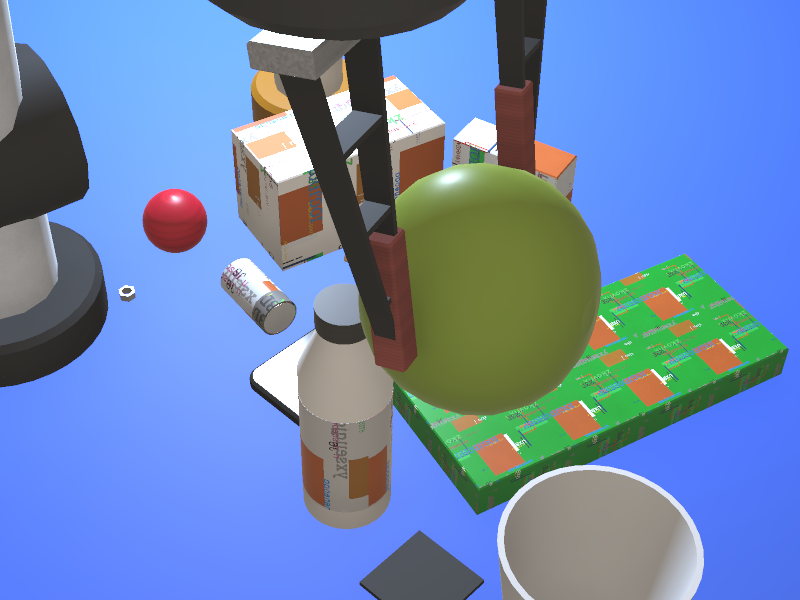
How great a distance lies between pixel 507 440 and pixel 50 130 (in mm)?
307

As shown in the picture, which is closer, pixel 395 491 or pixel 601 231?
pixel 395 491

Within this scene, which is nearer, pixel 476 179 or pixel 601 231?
pixel 476 179

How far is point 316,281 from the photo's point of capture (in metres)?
0.884

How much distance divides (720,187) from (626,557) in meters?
0.392

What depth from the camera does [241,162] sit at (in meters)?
0.883

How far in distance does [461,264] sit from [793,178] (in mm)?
712

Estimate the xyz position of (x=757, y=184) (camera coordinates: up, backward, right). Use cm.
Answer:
(8.3, -96.6, 25.8)

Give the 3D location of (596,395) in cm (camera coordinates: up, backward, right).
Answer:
(-5.6, -78.2, 11.5)

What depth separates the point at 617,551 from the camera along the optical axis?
2.143 feet

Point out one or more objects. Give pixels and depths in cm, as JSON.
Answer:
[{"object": "box", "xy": [616, 389], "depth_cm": 78.6}, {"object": "battery", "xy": [258, 296], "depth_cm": 83.7}]

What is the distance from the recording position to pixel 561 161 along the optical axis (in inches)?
34.12

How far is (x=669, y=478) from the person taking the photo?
76.9cm

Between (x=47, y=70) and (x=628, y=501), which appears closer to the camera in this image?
(x=628, y=501)

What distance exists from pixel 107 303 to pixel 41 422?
9.8 cm

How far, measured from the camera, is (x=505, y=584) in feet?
1.944

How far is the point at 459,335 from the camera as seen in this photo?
320 millimetres

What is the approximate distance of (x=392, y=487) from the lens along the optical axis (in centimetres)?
76.0
